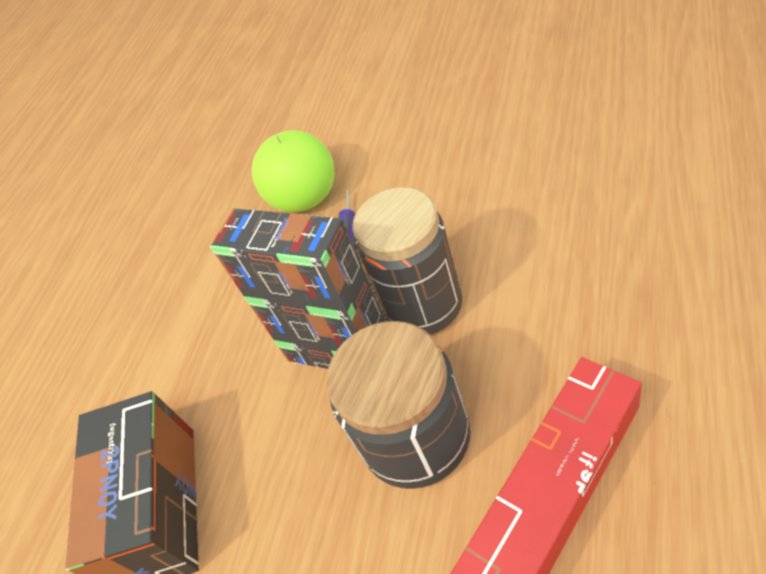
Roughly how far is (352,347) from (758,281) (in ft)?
1.087

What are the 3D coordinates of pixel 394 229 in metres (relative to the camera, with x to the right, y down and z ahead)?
(0.009, -0.043, 0.510)

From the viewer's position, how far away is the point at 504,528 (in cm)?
43.8

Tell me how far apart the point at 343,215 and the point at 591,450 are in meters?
0.338

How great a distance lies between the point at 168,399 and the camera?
2.023 ft

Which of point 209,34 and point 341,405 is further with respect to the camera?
point 209,34

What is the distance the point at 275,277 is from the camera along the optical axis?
0.491 metres

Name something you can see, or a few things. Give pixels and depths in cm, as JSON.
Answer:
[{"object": "box", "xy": [133, 491], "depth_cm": 48.2}]

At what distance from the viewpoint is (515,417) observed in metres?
0.524

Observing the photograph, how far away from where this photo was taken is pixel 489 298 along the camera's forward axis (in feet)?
1.958

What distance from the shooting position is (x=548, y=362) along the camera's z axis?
54.6 cm

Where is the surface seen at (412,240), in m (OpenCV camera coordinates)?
(0.021, -0.034, 0.499)

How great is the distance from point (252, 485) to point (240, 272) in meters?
0.175

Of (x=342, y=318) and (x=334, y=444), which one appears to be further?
(x=334, y=444)

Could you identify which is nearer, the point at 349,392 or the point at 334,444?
the point at 349,392

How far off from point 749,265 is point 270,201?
0.439m

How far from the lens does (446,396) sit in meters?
0.451

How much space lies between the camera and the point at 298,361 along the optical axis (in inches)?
23.61
